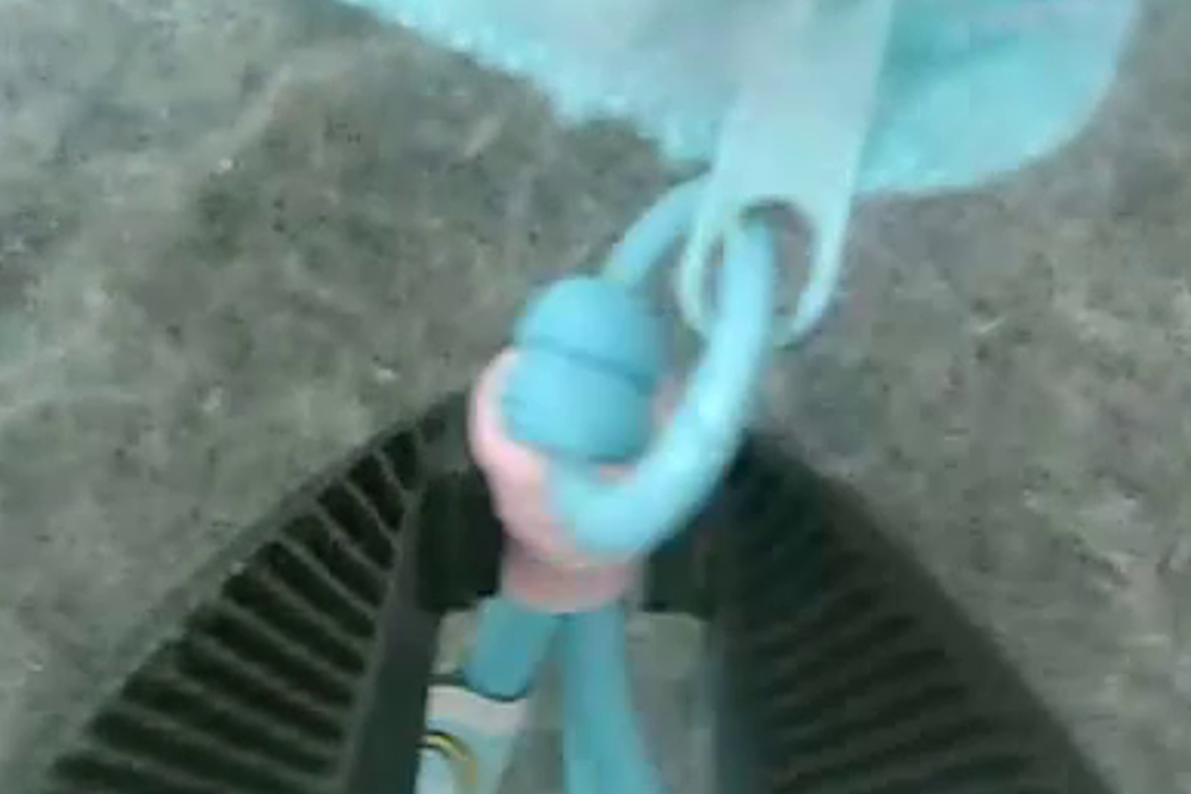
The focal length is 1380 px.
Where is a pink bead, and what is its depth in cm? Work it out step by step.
Position in the image: (546, 573)
Edge pixels: (471, 413), (588, 608)
Apparent size = √((588 - 471)² + (608 - 413)²) = 227 px
True size ≈ 2.1 cm
Depth = focal length · true size / apparent size = 1380 · 2.1 / 227 = 12.8 cm
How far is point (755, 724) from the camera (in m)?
0.094
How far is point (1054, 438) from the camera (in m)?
0.167
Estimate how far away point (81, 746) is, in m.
0.086
